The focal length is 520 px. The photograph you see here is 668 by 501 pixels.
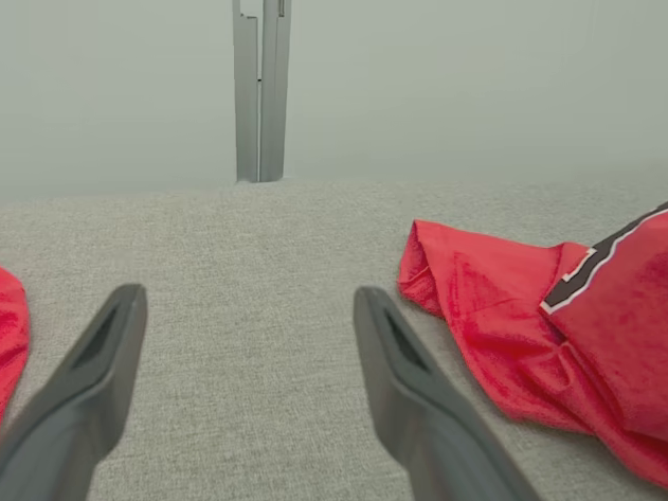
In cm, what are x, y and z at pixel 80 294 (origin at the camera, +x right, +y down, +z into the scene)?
(-15.3, 2.7, 29.0)

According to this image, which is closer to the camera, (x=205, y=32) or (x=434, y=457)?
(x=434, y=457)

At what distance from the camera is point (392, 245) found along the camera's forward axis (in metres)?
0.371

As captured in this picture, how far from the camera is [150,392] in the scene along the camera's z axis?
23.2 cm

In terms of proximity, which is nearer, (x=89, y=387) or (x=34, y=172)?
(x=89, y=387)

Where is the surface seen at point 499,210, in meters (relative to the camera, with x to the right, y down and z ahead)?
(0.127, -0.031, 0.436)

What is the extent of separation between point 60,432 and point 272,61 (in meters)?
0.715

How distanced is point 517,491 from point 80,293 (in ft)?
0.927

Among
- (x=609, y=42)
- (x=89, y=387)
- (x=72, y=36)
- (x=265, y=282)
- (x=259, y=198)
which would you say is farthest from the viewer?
(x=609, y=42)

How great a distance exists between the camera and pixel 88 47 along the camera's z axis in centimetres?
63.0

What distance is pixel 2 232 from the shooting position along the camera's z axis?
0.354 metres

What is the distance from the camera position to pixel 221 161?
30.19 inches

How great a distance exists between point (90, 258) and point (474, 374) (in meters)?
0.245

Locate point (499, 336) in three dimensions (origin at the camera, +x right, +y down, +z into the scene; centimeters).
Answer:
(8.0, 4.3, 27.1)

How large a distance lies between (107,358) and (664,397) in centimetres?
21.1

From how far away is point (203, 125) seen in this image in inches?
28.80

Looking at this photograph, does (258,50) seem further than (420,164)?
No

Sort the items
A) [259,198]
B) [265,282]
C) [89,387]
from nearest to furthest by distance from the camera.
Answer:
[89,387], [265,282], [259,198]

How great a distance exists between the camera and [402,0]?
73.2cm

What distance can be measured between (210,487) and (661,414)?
0.572ft

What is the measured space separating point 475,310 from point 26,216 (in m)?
0.342

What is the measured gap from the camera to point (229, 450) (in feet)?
0.698

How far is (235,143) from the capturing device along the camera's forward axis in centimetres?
76.1
